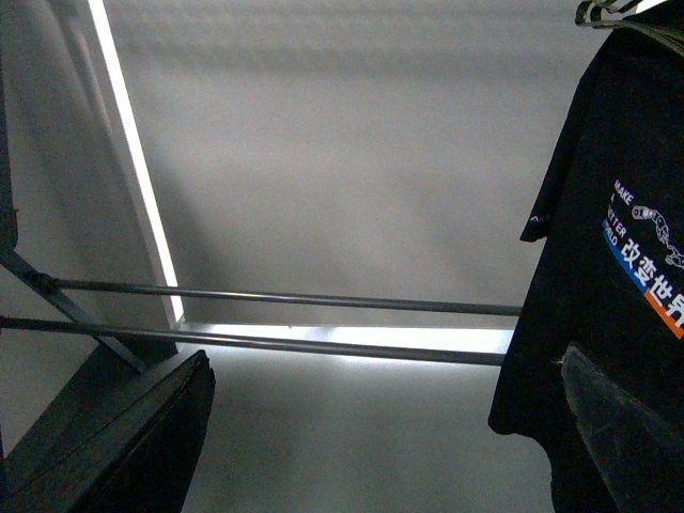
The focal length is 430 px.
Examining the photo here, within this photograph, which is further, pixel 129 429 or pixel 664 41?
pixel 664 41

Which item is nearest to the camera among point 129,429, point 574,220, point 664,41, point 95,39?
point 129,429

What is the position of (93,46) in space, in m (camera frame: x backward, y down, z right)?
(-1.269, -0.650, -0.750)

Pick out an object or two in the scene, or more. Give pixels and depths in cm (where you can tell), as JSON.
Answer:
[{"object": "shirt", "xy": [609, 267], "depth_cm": 57.7}, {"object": "wire hook", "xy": [631, 22]}]

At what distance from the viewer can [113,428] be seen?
74 mm

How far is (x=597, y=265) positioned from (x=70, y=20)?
59.36 inches

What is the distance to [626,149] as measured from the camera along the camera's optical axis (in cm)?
53.5

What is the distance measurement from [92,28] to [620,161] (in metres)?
1.416

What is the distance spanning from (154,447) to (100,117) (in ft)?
5.223

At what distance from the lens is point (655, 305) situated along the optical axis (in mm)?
493

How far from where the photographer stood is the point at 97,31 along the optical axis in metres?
1.251

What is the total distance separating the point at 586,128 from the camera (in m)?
0.590

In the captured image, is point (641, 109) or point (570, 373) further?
point (641, 109)

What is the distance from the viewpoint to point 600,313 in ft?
1.982

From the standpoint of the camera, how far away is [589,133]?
588mm

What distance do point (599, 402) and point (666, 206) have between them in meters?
0.503

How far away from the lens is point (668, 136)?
0.467 metres

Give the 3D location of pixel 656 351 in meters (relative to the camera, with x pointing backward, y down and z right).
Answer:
(-0.495, 0.105, 0.369)
